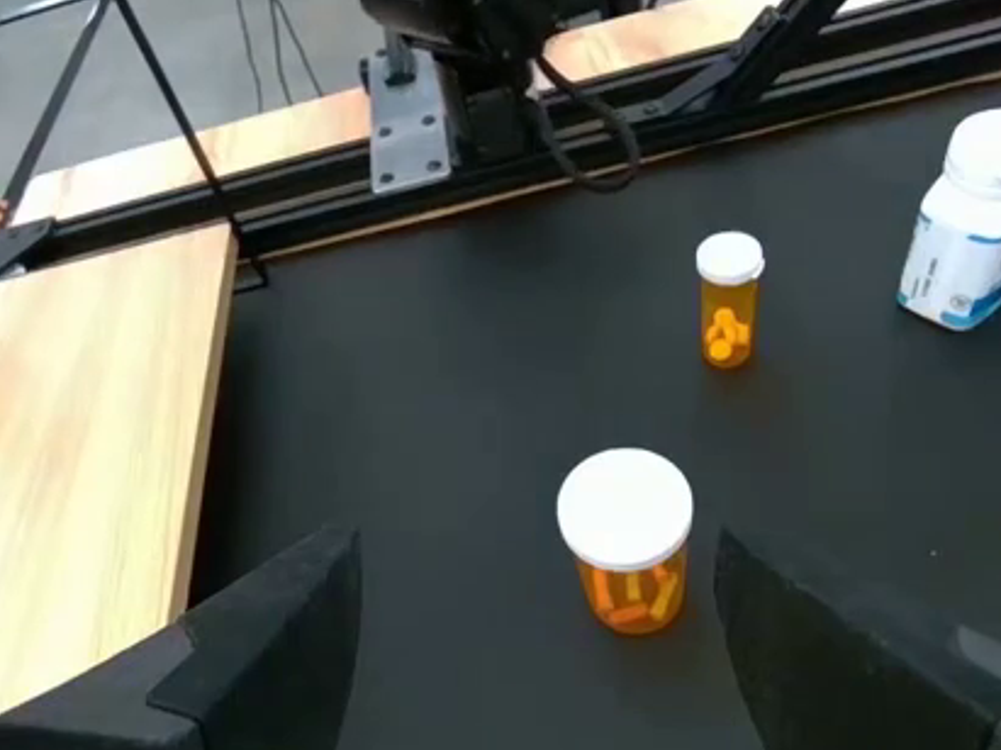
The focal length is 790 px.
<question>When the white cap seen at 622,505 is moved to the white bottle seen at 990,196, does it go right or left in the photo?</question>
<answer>right</answer>
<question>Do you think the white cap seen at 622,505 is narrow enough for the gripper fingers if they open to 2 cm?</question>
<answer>nope</answer>
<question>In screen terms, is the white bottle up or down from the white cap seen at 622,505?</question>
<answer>up</answer>
